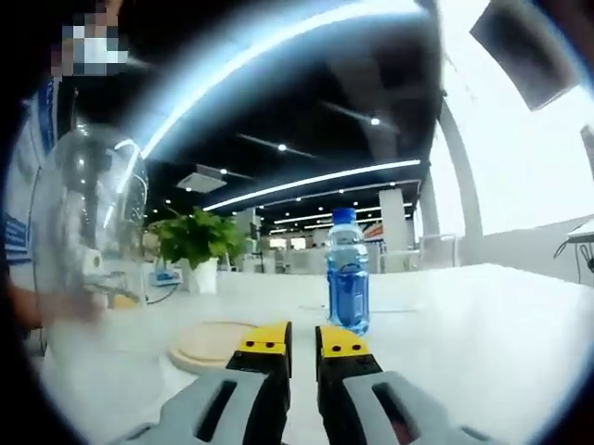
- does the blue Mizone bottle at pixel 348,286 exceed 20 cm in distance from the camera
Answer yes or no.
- yes
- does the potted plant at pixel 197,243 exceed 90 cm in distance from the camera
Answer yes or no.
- no
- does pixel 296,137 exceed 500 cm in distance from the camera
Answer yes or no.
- no
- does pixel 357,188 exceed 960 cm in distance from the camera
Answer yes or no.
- no
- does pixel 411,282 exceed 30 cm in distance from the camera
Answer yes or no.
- yes
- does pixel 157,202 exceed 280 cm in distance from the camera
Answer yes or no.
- yes
